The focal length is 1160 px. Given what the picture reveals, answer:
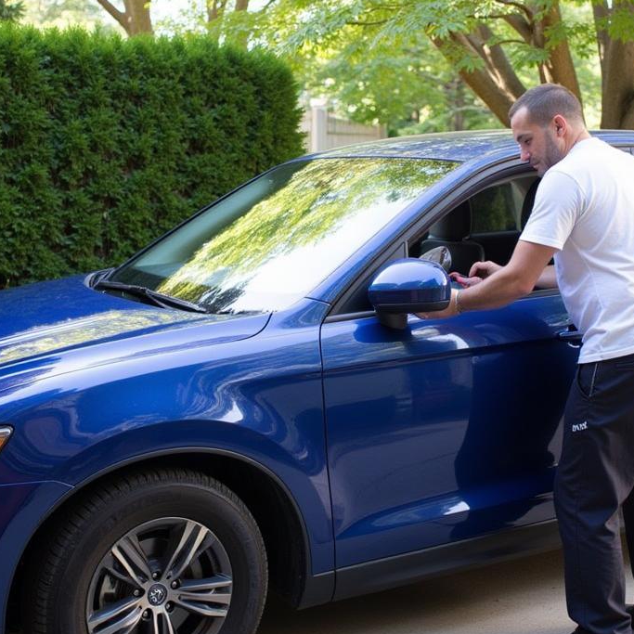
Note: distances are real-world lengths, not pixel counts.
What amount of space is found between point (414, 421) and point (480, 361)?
32 cm

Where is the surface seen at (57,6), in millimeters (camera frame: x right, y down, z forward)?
(-8977, -10721, 40568)

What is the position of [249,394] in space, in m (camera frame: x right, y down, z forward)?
(-0.20, 0.22, 3.39)

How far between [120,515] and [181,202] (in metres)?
5.20

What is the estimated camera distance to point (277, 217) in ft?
14.1

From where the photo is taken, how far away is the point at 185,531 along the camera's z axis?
3.34 metres

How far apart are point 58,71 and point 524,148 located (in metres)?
4.53

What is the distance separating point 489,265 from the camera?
12.7 ft

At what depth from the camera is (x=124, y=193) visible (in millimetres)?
7936

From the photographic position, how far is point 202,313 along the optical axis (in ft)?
12.3

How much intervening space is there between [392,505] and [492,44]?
777 cm

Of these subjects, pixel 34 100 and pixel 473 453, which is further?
pixel 34 100

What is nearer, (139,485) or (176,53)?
(139,485)

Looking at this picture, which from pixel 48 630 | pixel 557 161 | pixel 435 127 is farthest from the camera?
pixel 435 127

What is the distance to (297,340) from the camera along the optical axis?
3501 millimetres

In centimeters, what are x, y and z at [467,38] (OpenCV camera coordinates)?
(145, -269, 1117)

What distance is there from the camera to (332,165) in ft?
15.0

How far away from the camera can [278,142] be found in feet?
28.7

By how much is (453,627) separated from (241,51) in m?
5.49

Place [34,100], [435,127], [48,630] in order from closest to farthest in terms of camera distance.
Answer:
[48,630], [34,100], [435,127]

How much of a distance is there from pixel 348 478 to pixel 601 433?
2.67 feet

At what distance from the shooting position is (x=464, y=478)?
149 inches
